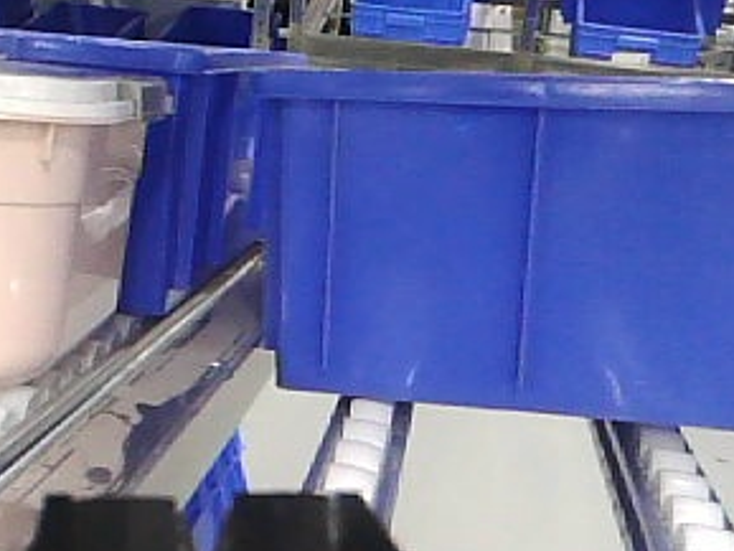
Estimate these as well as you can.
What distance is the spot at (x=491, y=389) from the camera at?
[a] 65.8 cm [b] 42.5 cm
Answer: a
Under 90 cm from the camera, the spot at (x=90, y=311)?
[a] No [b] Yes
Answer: b
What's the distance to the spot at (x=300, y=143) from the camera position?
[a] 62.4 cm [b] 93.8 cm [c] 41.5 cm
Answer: a
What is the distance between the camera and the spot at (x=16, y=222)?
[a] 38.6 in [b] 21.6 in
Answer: b
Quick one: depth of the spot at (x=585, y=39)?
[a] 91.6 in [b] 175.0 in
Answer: a
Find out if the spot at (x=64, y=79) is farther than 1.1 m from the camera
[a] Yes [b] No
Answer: b
